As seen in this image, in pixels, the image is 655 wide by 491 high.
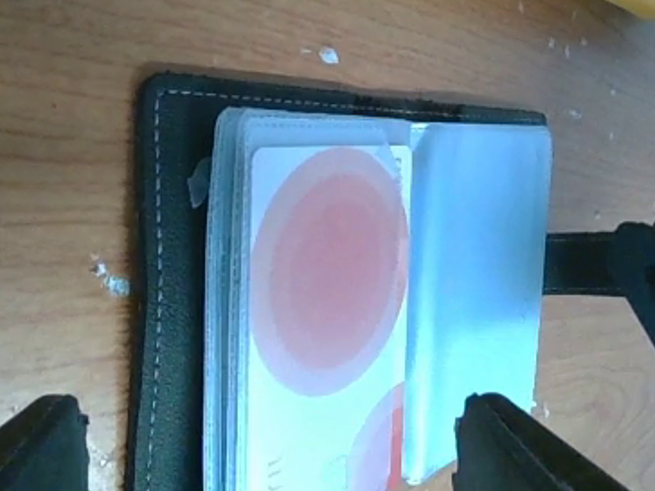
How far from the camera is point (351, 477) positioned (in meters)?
0.17

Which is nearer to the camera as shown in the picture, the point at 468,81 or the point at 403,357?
the point at 403,357

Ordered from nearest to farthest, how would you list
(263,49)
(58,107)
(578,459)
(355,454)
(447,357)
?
(578,459), (58,107), (263,49), (355,454), (447,357)

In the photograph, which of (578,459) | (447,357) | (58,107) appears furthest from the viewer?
(447,357)

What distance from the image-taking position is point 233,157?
12.9cm

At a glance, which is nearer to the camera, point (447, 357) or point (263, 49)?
point (263, 49)

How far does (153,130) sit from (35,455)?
0.07 m

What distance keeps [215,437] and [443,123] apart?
103 mm

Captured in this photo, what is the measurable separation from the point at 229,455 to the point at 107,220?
0.05 meters

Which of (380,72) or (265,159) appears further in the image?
(380,72)

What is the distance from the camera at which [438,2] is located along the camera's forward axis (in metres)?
0.19

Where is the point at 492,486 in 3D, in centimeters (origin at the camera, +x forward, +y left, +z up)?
(8.9, -1.9, -2.9)

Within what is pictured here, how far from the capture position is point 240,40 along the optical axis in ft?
0.46

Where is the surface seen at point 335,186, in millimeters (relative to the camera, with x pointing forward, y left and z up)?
(149, -2, 13)

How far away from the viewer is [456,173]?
0.19m

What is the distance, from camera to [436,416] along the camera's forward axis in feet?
0.63

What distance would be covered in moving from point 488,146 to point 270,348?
0.305 ft

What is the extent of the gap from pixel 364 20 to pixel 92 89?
7.7 centimetres

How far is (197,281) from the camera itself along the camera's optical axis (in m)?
0.14

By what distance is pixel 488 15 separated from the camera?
0.691 feet

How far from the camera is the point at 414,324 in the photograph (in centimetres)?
18.3

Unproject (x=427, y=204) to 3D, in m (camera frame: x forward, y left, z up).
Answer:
(0.180, -0.025, 0.011)
